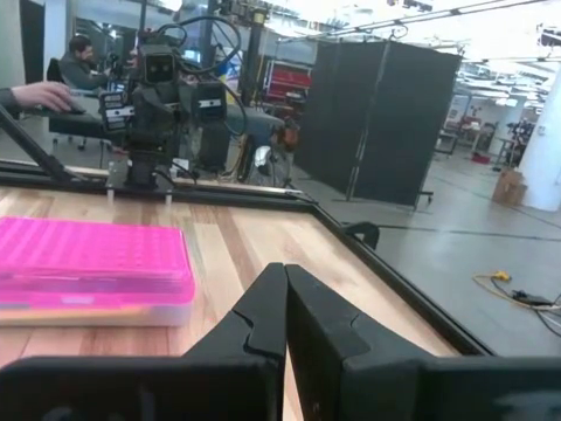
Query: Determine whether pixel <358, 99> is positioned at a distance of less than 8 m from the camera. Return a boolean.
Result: True
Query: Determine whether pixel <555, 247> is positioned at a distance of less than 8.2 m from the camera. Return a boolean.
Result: True
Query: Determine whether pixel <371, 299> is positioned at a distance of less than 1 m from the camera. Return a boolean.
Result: True
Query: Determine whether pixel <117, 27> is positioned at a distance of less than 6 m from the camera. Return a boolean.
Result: True
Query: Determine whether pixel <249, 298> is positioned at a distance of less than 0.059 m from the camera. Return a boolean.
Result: False
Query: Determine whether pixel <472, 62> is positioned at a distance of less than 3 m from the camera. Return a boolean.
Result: False
